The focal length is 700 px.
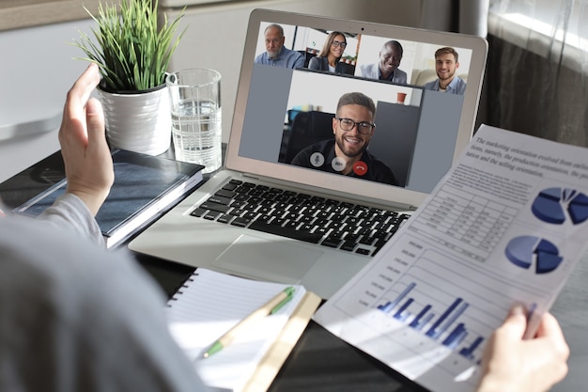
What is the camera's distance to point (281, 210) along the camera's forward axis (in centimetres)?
120

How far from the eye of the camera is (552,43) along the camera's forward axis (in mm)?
2055

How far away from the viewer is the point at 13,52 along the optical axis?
2117mm

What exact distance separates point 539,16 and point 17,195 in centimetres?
162

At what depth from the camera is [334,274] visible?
101cm

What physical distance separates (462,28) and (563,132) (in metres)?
0.49

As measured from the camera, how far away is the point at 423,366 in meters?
0.81

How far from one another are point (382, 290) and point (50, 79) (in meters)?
1.64

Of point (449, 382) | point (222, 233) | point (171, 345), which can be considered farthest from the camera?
point (222, 233)

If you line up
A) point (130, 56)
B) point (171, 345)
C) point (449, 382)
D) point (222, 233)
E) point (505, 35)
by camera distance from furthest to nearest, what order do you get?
point (505, 35) > point (130, 56) > point (222, 233) > point (449, 382) > point (171, 345)

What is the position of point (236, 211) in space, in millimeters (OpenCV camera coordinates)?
(-99, 26, 1201)

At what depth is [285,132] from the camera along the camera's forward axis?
1266mm

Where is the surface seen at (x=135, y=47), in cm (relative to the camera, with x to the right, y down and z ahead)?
(-31, -29, 138)

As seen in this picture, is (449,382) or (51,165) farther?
(51,165)

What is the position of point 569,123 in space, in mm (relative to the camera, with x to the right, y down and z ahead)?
(801, -210, 2027)

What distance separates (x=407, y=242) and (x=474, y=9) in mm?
1533

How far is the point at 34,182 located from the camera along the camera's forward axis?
51.9 inches

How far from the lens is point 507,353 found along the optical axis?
0.75m

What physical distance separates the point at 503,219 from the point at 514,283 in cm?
9

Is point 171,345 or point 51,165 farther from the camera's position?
point 51,165

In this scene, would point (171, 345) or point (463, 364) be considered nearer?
point (171, 345)

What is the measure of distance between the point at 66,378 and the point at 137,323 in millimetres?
37

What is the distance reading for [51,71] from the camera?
2.19m
